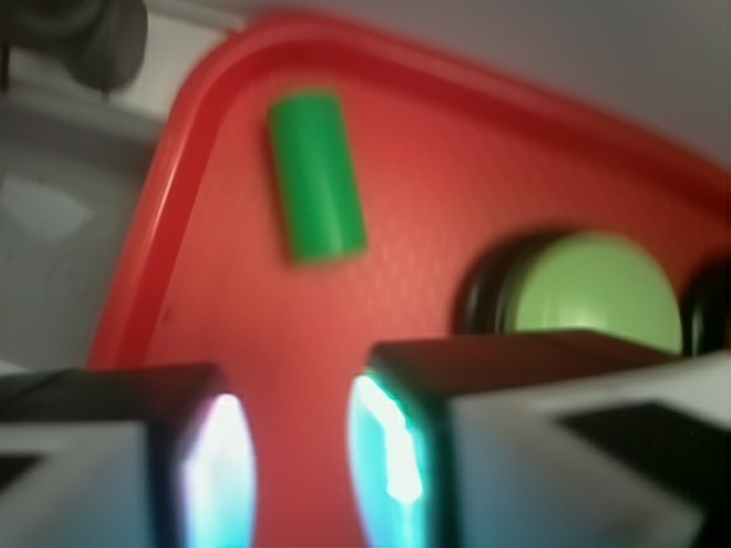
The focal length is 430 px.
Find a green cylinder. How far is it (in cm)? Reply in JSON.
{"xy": [309, 143], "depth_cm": 15.4}
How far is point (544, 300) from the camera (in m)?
0.15
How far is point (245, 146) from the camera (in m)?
0.17
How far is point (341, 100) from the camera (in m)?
0.17
